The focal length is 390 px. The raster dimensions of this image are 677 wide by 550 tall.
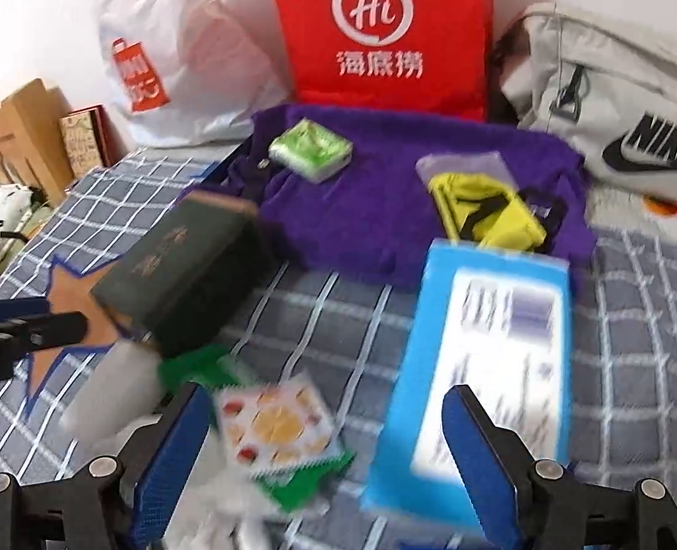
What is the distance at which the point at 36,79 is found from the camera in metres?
0.644

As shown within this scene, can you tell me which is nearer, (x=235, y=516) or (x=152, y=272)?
(x=235, y=516)

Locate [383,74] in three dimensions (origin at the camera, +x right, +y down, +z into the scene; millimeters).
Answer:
(50, -220, 389)

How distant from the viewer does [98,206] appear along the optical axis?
0.426 metres

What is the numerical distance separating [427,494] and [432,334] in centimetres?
8.0

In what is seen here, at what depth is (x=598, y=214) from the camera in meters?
0.320

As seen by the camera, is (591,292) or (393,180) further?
(393,180)

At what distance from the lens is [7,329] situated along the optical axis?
134 millimetres

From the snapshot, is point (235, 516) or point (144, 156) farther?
point (144, 156)

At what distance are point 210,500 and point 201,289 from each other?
0.136 metres

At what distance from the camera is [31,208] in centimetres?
93.0

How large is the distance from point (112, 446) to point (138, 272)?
0.117 metres

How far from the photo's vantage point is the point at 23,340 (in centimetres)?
14.3

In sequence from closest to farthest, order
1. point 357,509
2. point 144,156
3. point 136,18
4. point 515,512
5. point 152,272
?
point 515,512, point 357,509, point 152,272, point 136,18, point 144,156

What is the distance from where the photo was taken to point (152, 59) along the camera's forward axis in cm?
35.9

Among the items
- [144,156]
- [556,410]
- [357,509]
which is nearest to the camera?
[556,410]

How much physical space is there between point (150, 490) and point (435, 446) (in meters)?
0.123

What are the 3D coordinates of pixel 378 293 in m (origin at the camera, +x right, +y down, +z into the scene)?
(0.029, 0.014, 0.285)

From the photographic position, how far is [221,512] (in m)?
0.164

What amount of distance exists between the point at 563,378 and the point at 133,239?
1.304 ft

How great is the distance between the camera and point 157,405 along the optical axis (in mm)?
220

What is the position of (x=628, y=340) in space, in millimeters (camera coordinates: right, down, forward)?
(209, 44, 222)

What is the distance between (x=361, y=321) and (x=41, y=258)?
385 mm
